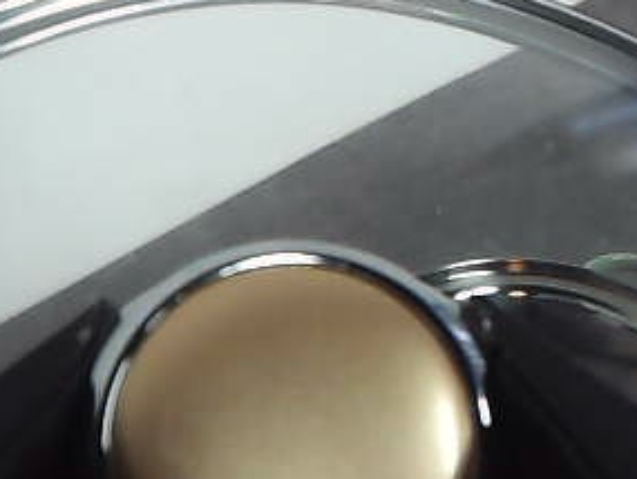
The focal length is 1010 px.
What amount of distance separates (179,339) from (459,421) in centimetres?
2.8

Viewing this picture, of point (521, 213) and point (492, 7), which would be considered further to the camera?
point (521, 213)

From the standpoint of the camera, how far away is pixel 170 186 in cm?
83.2

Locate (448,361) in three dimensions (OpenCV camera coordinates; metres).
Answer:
(0.013, 0.012, 0.104)

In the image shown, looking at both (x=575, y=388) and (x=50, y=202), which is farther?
(x=50, y=202)

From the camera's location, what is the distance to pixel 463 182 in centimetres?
82.8

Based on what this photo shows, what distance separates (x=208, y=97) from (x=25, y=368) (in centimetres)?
70.6

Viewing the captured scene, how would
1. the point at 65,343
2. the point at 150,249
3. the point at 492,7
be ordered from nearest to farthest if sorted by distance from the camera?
the point at 65,343 → the point at 492,7 → the point at 150,249

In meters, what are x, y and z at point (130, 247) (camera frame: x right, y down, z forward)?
(-0.156, 0.006, 0.842)

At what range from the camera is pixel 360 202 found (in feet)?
2.726

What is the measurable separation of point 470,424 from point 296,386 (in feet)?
0.057

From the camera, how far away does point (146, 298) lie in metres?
0.106

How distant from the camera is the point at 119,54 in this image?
746mm

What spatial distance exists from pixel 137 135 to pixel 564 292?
371 millimetres

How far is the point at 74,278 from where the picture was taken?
822 millimetres

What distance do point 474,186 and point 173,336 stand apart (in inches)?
28.88

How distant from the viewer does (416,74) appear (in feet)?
3.098

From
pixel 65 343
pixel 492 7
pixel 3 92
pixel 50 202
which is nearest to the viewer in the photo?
pixel 65 343

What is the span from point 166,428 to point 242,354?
0.010 metres

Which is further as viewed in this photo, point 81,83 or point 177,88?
point 177,88

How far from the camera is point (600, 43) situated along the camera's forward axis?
0.633 ft

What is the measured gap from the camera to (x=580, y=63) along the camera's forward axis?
0.640ft

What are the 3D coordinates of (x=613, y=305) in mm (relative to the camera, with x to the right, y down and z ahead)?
(160, 35, 563)
